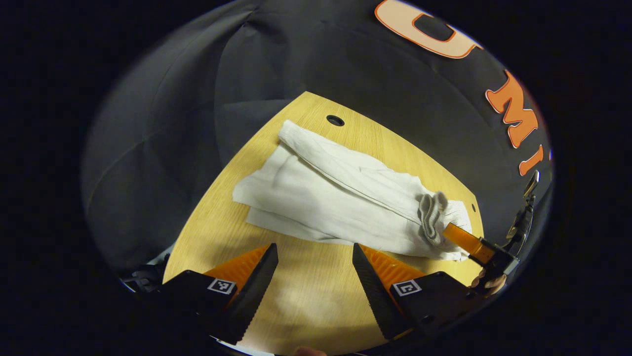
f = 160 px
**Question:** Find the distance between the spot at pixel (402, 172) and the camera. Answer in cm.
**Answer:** 40.2 cm

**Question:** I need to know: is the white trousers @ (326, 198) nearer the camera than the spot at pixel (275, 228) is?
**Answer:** No

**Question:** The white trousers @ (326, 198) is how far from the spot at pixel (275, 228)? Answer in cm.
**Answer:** 10.1 cm

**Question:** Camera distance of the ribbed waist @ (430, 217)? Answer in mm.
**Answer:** 276 mm

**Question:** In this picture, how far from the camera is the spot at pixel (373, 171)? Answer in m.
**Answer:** 0.342 m

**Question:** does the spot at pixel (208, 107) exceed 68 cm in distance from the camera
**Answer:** No

